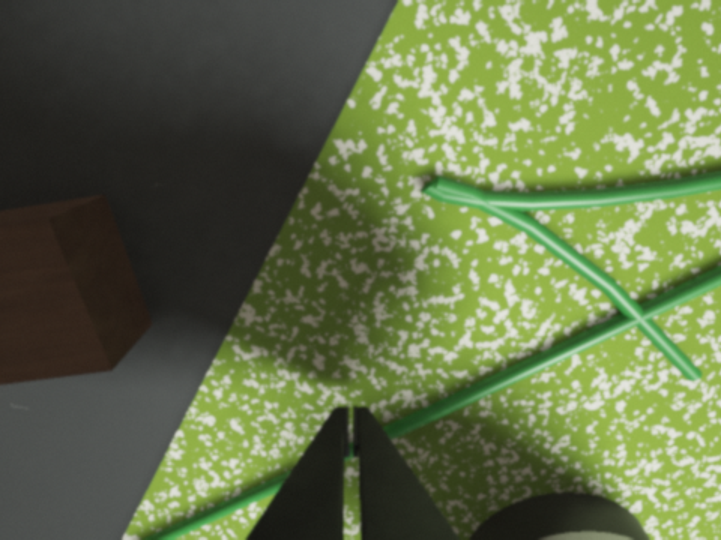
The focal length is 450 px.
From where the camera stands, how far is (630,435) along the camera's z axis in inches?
5.81

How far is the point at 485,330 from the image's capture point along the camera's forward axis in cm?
13.3

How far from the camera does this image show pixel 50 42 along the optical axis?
0.10 m

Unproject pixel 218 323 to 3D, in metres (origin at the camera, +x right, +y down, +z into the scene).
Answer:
(-0.042, 0.016, 0.132)

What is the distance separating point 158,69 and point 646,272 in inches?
5.40

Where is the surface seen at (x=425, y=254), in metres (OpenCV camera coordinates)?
(0.018, -0.004, 0.124)

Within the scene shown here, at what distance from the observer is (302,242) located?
0.401 ft

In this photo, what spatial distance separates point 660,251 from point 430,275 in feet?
0.20

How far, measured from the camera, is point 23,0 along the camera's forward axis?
101 mm

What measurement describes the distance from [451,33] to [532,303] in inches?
2.93

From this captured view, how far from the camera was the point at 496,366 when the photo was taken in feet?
0.45

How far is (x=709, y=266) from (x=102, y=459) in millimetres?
197

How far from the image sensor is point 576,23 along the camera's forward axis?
10.3 centimetres

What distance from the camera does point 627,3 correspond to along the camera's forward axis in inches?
3.99
